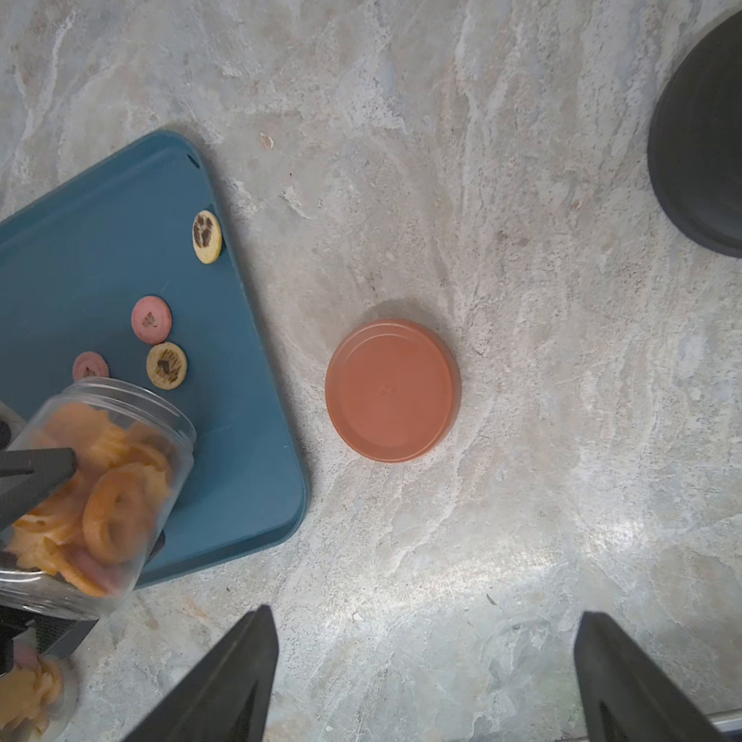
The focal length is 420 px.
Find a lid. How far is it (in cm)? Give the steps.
Location: (392, 390)
Edges: (324, 391), (460, 391)
Size in the image = 460 - 324 = 136 px
Physical size ≈ 8.5 cm
Distance from the camera = focal length * physical size / size in the image = 420 * 8.5 / 136 = 26.2 cm
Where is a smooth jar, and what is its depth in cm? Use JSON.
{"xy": [138, 450], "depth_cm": 24.4}
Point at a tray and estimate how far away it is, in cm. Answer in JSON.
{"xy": [41, 257], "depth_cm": 31.5}
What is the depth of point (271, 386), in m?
0.277
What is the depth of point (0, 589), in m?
0.201
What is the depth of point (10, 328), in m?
0.325
